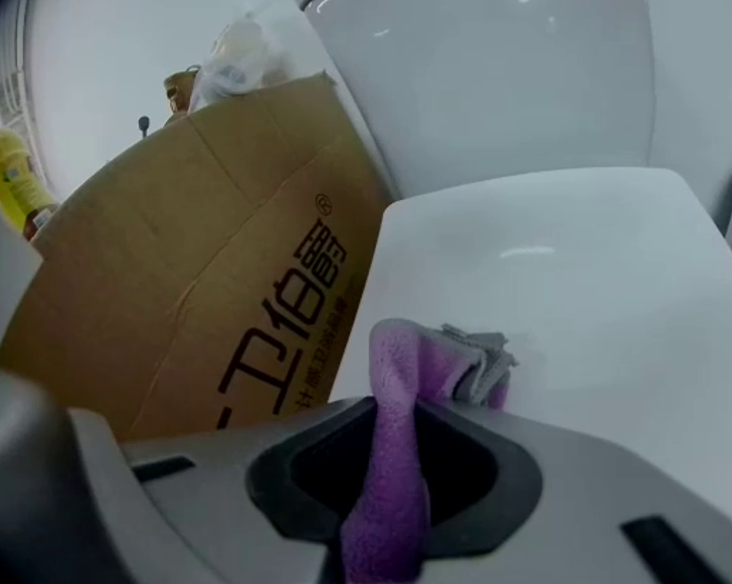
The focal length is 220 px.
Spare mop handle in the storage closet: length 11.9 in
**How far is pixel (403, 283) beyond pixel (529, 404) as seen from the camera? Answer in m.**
0.094

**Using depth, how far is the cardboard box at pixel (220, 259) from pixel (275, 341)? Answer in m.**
0.104

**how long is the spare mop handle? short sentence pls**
The spare mop handle is 11.9 in long.

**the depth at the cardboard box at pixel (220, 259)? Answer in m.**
0.193

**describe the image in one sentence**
A wrist-view shot of a gripper with a purple and grey cloth, over a glossy white surface next to a large brown carton with Chinese lettering.

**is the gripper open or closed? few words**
Closed on the cloth

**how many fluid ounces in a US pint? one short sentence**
A US pint is 16 US fluid ounces.

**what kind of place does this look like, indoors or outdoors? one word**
Indoors

